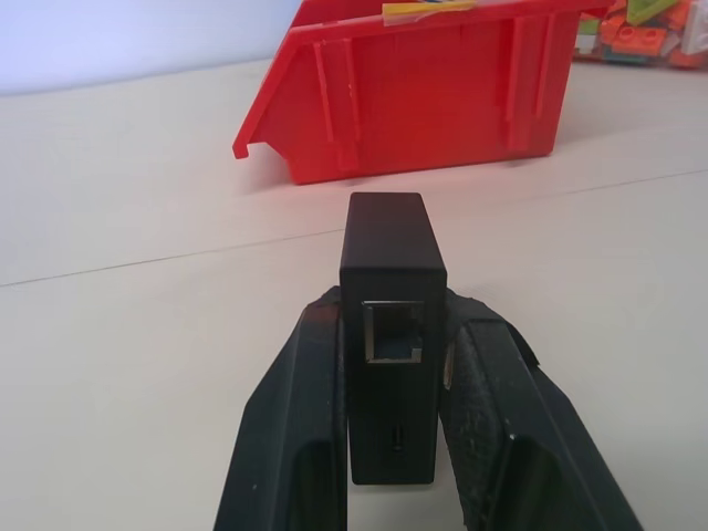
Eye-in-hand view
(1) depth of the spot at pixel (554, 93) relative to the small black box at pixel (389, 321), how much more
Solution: My estimate is 144 mm.
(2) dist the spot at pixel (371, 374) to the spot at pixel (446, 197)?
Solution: approx 159 mm
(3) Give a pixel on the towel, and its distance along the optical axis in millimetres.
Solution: I don't see any towel in this image.
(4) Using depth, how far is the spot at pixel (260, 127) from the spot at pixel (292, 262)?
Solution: About 81 mm.
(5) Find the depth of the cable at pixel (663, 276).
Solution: I can't tell, because I don't see any cable.
